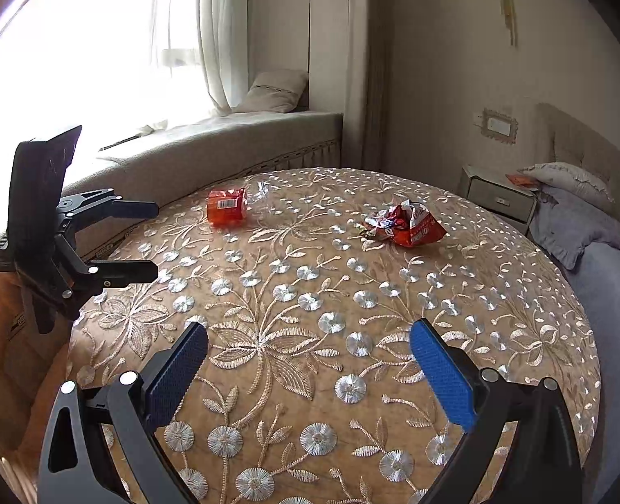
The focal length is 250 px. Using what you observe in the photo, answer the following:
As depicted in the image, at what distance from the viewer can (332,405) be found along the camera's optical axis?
156 millimetres

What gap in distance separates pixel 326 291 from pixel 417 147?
1616 millimetres

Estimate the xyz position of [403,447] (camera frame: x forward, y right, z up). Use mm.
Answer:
(124, 64, -133)

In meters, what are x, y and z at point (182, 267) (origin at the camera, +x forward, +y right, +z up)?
(0.283, -0.157, -0.019)

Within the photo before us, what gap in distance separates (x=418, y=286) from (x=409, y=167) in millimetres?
1585

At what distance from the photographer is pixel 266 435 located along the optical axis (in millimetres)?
134

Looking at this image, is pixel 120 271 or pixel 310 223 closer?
pixel 120 271

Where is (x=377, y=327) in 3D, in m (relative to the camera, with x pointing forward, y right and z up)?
(0.216, 0.062, -0.069)

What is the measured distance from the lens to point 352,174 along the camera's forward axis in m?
0.588

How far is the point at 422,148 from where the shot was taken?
1487mm

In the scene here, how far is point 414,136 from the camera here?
1.470 m

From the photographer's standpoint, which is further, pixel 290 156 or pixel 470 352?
pixel 290 156

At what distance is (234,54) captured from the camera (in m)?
1.182

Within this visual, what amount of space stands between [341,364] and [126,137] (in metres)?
1.250

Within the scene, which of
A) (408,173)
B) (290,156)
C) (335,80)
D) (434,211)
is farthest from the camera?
(408,173)

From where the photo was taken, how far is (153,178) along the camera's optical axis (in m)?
0.408

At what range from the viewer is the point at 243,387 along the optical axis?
0.166 m

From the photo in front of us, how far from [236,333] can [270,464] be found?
0.391 feet

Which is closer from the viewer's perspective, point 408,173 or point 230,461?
point 230,461

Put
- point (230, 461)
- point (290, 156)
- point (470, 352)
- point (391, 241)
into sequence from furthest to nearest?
point (290, 156) > point (391, 241) > point (470, 352) > point (230, 461)

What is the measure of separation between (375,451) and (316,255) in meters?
0.227

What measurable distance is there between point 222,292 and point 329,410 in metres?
0.160

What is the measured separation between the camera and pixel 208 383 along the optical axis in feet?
0.540
